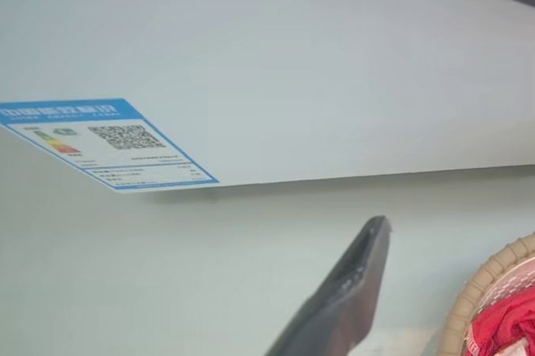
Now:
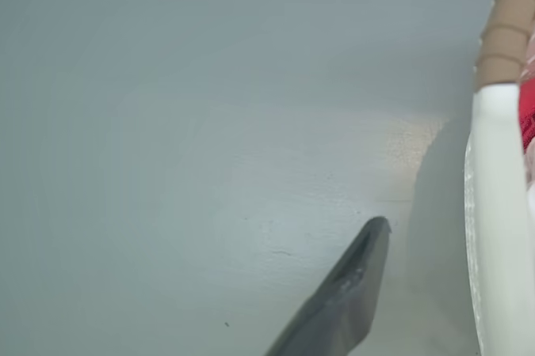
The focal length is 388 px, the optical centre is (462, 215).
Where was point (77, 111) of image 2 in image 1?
out of view
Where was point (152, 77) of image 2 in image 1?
[218, 331]
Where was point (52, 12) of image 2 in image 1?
[148, 290]
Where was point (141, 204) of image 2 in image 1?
out of view
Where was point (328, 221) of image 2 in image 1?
out of view
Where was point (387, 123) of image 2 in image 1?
[393, 345]
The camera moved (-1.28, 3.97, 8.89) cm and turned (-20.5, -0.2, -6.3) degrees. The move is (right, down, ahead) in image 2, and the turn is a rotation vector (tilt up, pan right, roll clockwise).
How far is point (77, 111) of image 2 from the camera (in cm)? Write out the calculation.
Match in image 1: out of view, so can't triangulate
Estimated depth ~ 20.2 cm
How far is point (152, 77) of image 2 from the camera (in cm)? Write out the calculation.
Match in image 1: (218, 331)
Lens distortion: too large to triangulate
Estimated depth ~ 21.0 cm
